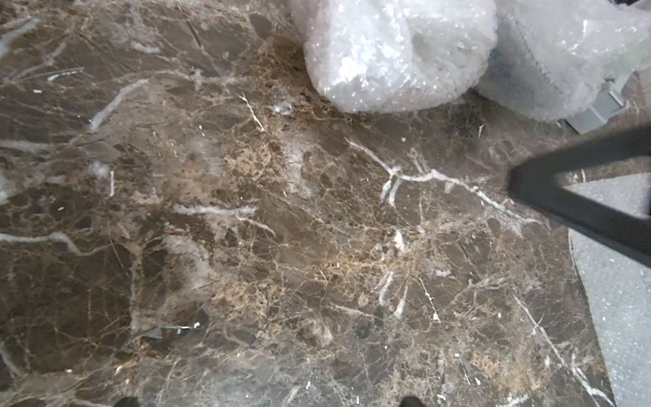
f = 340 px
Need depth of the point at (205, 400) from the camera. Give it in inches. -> Close to 6.3 in.
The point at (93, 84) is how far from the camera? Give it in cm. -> I'd estimate 16.3 cm.
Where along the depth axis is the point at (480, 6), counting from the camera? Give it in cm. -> 23.4 cm or so.
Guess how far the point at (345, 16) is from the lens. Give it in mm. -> I'd say 168 mm.
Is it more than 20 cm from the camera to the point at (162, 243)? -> no
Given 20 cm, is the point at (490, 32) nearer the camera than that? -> no
